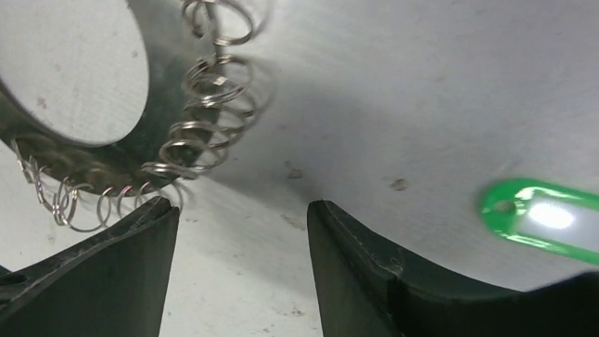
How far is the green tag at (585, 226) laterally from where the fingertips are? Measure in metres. right 0.106 meters
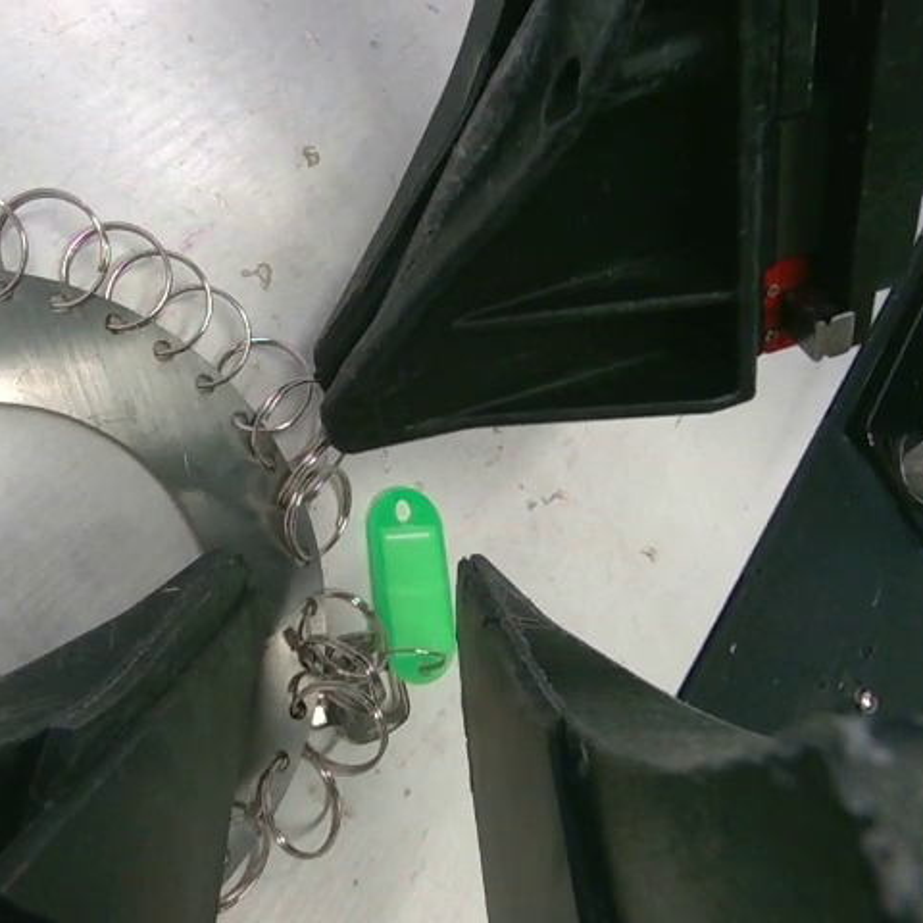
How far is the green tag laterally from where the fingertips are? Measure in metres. right 0.011 meters
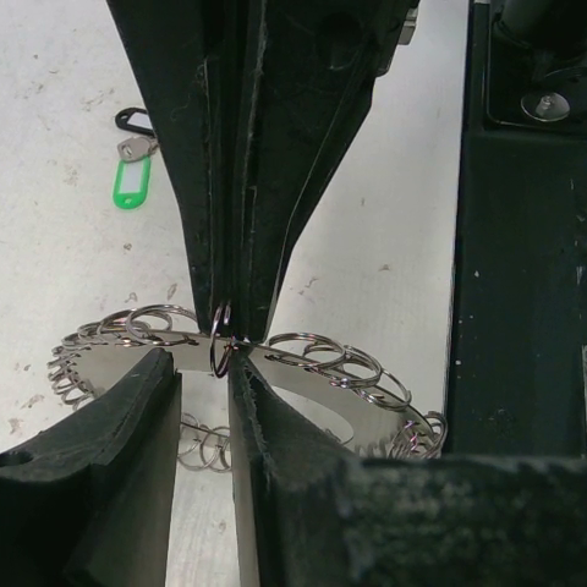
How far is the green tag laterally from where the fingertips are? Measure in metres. left 0.056 meters
